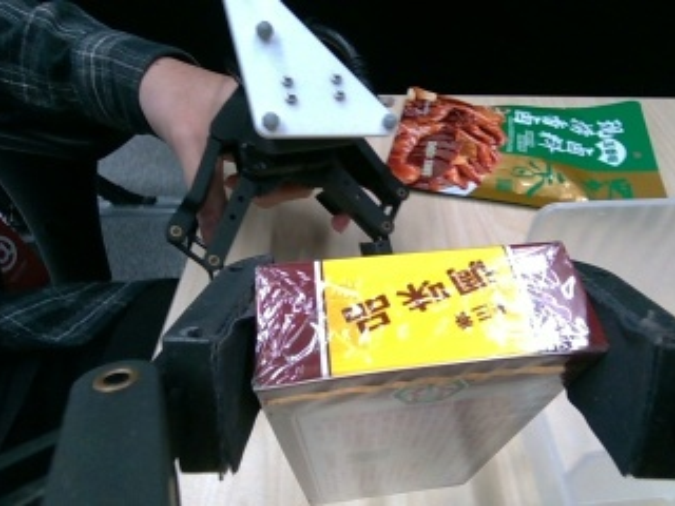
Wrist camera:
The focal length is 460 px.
- Tell me the distance between the camera and the box located at (427, 317). Round it.
- About 0.07 m from the camera.
- Depth reading at the spot at (129, 224)? Round it.
- Close to 1.32 m.
- In this picture, how far from the camera is the spot at (144, 154)? Round it.
- Around 1.46 m.
